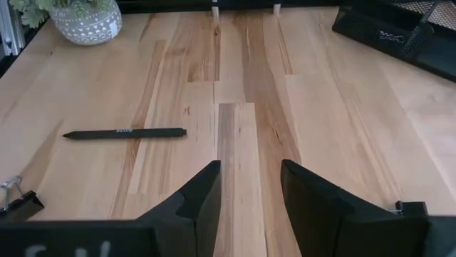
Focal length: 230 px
If the binder clip must leave the photo by the nearest side, which way does it travel, right or left?
(1) left
(2) right
1
Pulling the binder clip toward the side edge of the photo it's farthest from: right or left?
(1) left
(2) right
2
